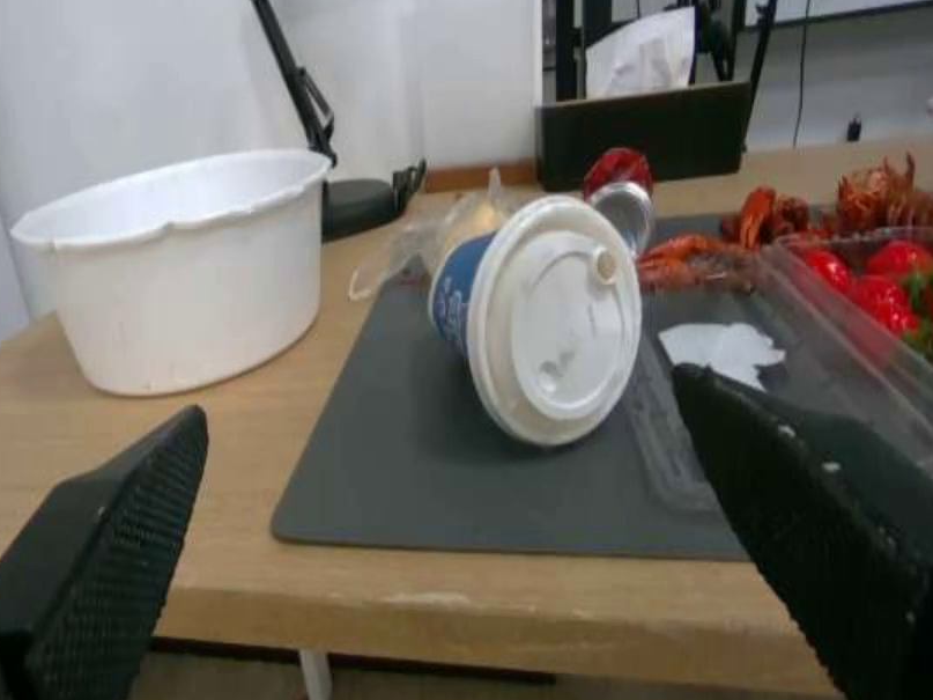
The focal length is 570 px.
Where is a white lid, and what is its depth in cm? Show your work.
Pixel: (553, 318)
Endpoints: (470, 306), (638, 334)
Size in pixels = sqrt((638 - 470)^2 + (334 - 306)^2) = 170 px
True size ≈ 8.2 cm
Distance = focal length * true size / size in pixels = 570 * 8.2 / 170 = 27.5 cm
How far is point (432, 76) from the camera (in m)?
0.74
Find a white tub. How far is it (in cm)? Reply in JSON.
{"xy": [183, 266], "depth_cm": 35.0}
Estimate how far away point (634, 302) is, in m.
0.27
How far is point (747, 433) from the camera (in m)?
0.09
